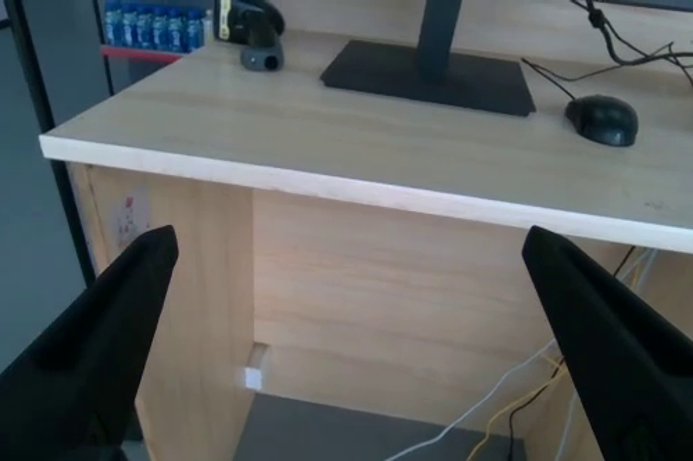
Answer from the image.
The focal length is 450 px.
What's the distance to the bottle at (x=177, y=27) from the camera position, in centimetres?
132.3 cm from the camera.
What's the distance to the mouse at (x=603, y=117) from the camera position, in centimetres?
41.5 cm from the camera.
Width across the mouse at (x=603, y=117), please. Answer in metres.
I'd estimate 0.069 m.
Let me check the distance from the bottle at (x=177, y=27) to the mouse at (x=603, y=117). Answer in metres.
About 1.268 m apart.
